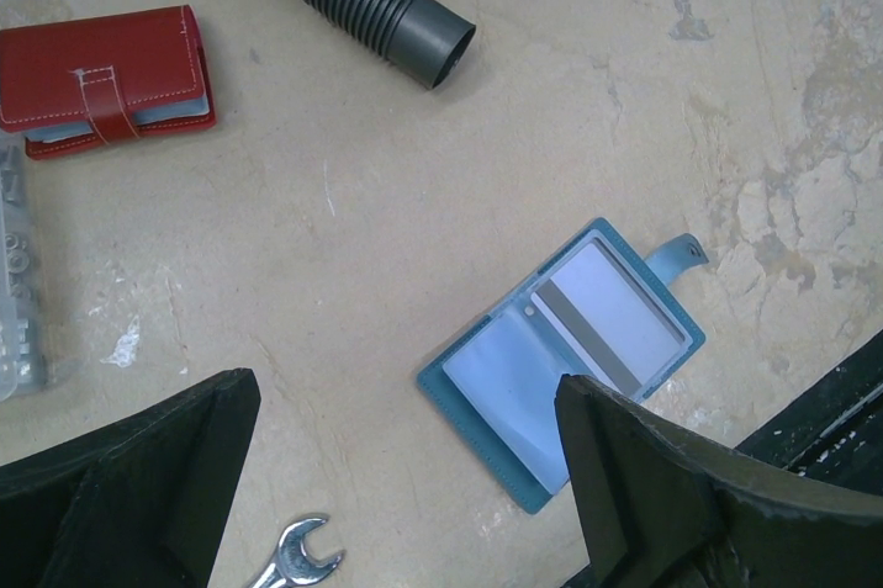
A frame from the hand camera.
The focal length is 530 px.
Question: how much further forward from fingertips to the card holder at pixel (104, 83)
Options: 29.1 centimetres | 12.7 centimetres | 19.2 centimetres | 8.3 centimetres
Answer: 19.2 centimetres

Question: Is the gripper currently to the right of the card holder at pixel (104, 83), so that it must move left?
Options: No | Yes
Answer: Yes

